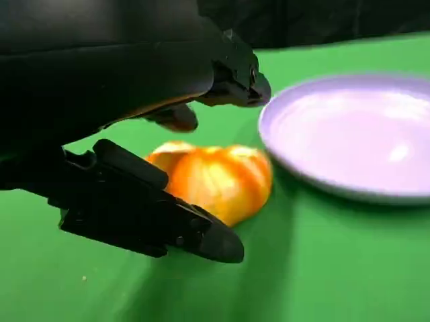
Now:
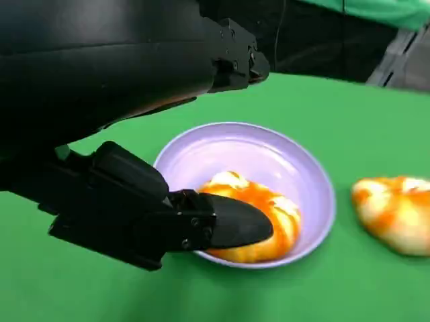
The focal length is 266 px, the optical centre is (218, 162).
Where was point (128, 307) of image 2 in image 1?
[258, 257]
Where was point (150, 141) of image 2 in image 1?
[247, 109]
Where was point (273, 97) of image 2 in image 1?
[378, 57]
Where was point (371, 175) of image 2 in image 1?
out of view
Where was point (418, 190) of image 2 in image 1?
out of view
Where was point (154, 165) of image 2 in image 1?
[262, 114]
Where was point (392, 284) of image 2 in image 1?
out of view
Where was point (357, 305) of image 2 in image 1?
out of view
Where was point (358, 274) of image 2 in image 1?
out of view
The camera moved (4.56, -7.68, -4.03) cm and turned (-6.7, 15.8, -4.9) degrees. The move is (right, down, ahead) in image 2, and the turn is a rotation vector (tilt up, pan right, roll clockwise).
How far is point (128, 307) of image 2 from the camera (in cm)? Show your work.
In image 1: (258, 257)
Lens distortion: small
With the camera's turn undone = (258, 257) rotated by (6.7, -15.8, 4.9) degrees = (177, 223)
Parallax in y = 223 - 307 = -84 px
Pixels from centre = 223 - 162 = 61 px
Depth = (focal length * move down - pixels from centre * move ahead) / parallax = (266 * (-7.68) - 61 * (-4.03)) / (-84) = (-2042.88 - (-245.83)) / (-84) = -1797.05 / (-84) = 21.4 cm
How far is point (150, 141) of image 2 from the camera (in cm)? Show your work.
In image 1: (247, 109)
Lens distortion: small
With the camera's turn undone = (247, 109) rotated by (6.7, -15.8, 4.9) degrees = (179, 75)
Parallax in y = 75 - 141 = -66 px
Pixels from centre = 75 - 162 = -87 px
Depth = (focal length * move down - pixels from centre * move ahead) / parallax = (266 * (-7.68) - (-87) * (-4.03)) / (-66) = (-2042.88 - 350.61) / (-66) = -2393.49 / (-66) = 36.3 cm
